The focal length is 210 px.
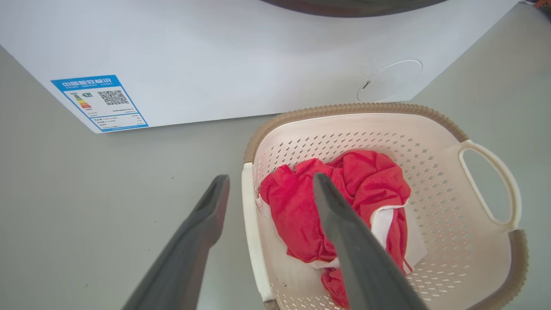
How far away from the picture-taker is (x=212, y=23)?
22.4cm

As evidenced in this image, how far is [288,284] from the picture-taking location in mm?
290

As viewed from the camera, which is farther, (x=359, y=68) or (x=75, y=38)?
(x=359, y=68)

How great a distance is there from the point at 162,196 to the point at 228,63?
0.703 feet

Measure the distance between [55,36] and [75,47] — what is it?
17mm

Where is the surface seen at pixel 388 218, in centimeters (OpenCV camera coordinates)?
(14.3, 6.8, 26.5)

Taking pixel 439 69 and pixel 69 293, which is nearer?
pixel 69 293

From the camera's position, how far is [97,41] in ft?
0.689

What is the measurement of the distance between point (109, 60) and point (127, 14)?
0.206 ft

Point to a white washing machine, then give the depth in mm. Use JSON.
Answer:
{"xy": [241, 56], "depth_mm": 271}

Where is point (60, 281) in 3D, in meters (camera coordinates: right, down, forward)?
(-0.272, 0.150, 0.255)

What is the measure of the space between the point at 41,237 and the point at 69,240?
0.125 ft

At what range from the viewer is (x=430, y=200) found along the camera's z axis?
34.1 cm

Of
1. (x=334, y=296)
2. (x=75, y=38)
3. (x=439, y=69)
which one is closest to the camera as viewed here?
(x=75, y=38)

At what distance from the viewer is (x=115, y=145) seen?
0.332 m

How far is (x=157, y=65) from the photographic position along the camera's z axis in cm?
25.4

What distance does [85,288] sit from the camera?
0.849 ft

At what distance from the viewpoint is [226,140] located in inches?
14.72
